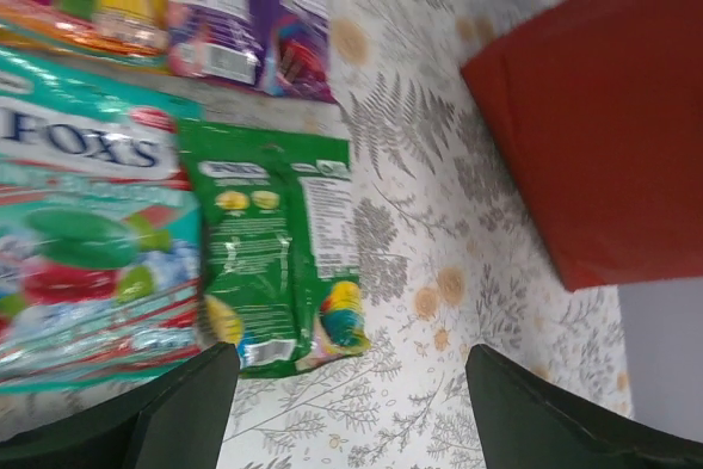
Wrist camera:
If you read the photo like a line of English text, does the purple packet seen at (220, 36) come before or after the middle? before
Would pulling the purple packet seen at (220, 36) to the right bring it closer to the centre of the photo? yes
